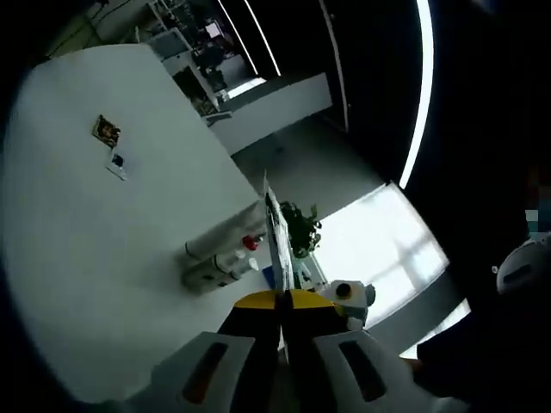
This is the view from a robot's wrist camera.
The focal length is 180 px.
range to the point at (247,95) = 2.7 meters
shallower of the point at (380,261) and the point at (370,194) = the point at (380,261)
measured distance the point at (247,95) to the point at (145,116) = 2.9 meters
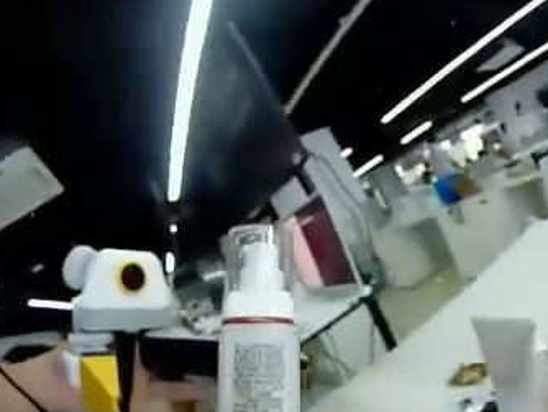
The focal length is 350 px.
range to the point at (388,238) = 3.8 meters
shallower of the white pump bottle located at (256,398) and the point at (145,112) = the white pump bottle located at (256,398)
measured distance the tube located at (514,384) to the white pump bottle located at (256,398) = 0.2 meters
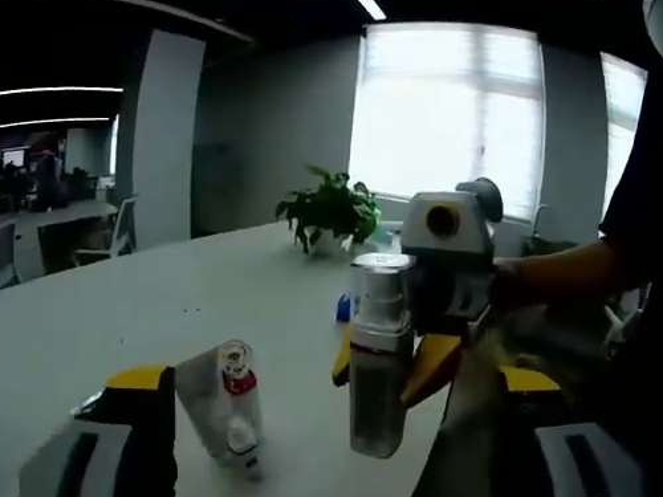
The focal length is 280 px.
range to the point at (279,231) = 1.5 meters
shallower of the tube located at (244,407) and the white table located at (104,325) = the tube
measured distance the tube located at (244,407) to the white table located at (104,325) = 0.5 meters
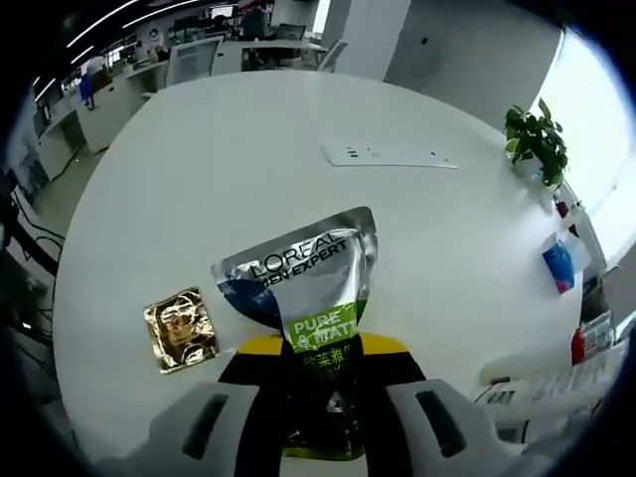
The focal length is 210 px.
range to the silver sachet located at (303,283) = 0.1 meters
shallower of the big round white table located at (248,159) and the point at (313,268) = the point at (313,268)
measured distance the point at (370,98) to the silver sachet located at (303,283) = 0.6 meters
